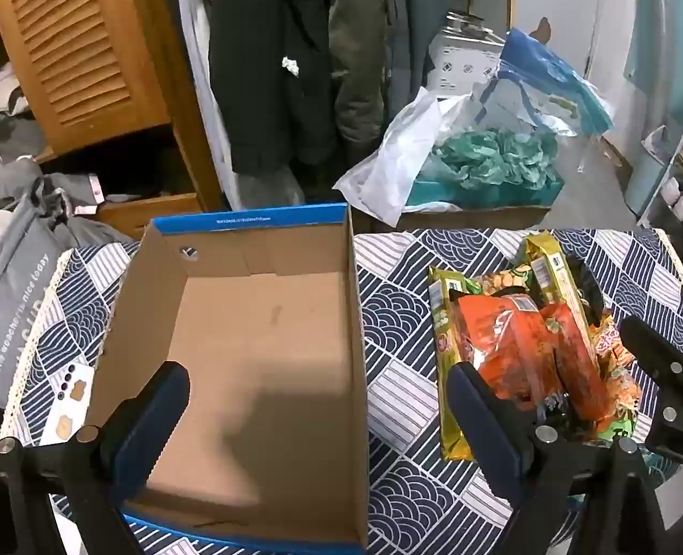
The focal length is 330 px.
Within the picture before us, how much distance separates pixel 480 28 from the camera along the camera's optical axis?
1.979 ft

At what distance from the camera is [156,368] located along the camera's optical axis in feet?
1.028

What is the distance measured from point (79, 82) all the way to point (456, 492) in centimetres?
91.9

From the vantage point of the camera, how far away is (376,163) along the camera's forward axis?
517 mm

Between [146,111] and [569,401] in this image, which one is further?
[146,111]

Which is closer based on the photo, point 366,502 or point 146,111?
point 366,502

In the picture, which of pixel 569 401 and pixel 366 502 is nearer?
pixel 366 502

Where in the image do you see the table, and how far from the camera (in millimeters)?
[405,393], 310 millimeters

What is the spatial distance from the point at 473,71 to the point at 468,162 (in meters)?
0.344

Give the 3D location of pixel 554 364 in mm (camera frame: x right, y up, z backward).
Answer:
(193, -78, -248)

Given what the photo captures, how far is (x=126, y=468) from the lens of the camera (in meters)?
0.058

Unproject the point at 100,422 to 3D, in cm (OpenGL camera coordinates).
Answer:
(-20.1, -12.6, -20.7)

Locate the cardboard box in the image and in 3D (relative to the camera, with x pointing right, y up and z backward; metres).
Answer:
(259, 339), at (-0.091, -0.070, -0.359)

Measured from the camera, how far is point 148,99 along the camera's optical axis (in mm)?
518

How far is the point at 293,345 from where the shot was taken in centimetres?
35.5

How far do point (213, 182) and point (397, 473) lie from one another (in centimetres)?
75.6

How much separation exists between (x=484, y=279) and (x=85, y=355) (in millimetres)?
523

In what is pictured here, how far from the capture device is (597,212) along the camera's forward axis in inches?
39.62

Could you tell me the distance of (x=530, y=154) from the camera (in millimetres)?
470

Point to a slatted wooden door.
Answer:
(70,25)
